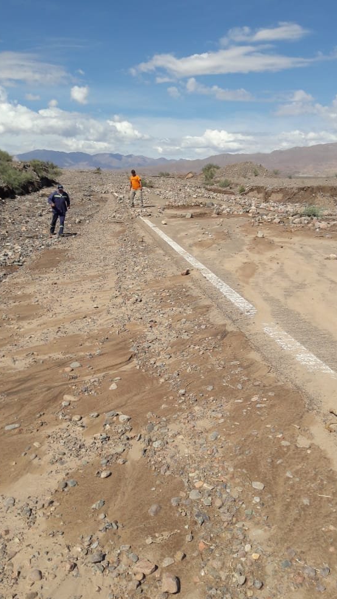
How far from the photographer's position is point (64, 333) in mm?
5366

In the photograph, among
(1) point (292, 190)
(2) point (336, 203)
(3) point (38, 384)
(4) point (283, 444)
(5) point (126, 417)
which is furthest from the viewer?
(1) point (292, 190)

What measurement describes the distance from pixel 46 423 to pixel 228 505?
1.71 m

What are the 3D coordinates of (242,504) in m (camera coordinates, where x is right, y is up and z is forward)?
(0.43, -1.20, 2.50)

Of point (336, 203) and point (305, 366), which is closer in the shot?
point (305, 366)

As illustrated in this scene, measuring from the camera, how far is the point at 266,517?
7.86ft

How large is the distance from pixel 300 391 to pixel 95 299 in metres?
3.91

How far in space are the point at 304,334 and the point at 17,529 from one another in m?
3.27

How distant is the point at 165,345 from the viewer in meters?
4.74

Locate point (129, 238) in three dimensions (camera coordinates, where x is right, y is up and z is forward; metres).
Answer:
(-1.09, 1.69, 11.79)

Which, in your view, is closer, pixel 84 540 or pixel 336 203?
pixel 84 540

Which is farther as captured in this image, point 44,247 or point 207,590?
point 44,247

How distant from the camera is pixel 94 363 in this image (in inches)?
177

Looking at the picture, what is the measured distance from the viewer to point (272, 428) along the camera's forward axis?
10.2 ft

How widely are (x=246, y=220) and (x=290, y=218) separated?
135 centimetres

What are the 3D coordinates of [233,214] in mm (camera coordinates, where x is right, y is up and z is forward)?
(2335, 3064, 15260)

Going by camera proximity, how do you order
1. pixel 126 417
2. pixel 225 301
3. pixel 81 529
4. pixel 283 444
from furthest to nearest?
pixel 225 301 > pixel 126 417 > pixel 283 444 > pixel 81 529

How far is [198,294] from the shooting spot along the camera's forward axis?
20.6 ft

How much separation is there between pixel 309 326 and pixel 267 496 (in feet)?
8.63

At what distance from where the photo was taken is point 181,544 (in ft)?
7.62

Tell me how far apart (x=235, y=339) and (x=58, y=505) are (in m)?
2.51

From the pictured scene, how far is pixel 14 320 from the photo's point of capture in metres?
5.94

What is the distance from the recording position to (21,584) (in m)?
2.19
